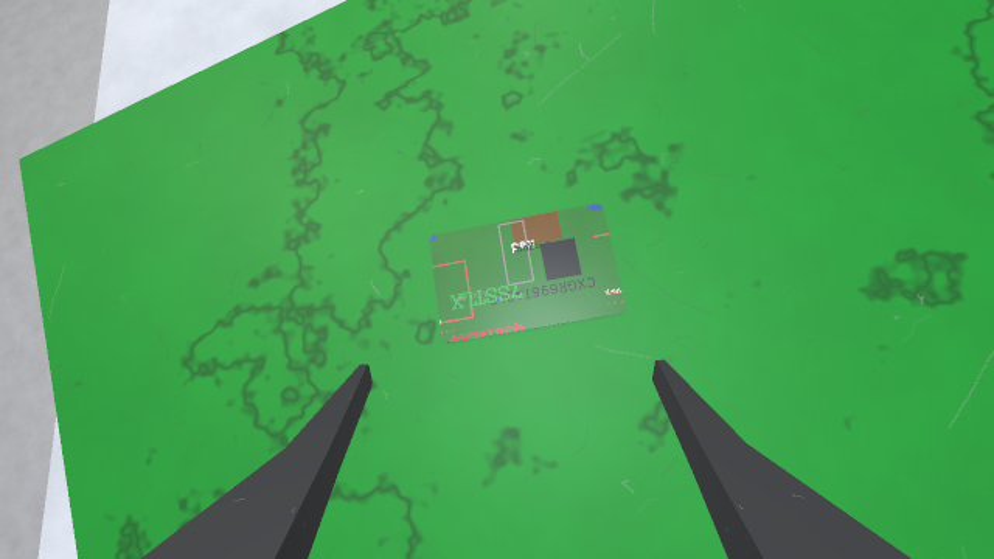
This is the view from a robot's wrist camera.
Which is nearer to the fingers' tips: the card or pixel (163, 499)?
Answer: Pretty sure it's the card.
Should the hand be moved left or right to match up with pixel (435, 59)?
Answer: Confirmed: left.
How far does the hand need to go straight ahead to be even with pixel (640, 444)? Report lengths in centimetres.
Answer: 2.9 cm along the approach axis.
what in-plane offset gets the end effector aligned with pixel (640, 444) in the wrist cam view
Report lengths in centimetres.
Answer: Go 5.6 cm right and 6.3 cm down.
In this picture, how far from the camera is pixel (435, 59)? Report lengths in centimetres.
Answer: That's 23.5 cm.
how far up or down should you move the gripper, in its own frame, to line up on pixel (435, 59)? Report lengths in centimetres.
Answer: 8.0 cm up relative to the gripper axis.
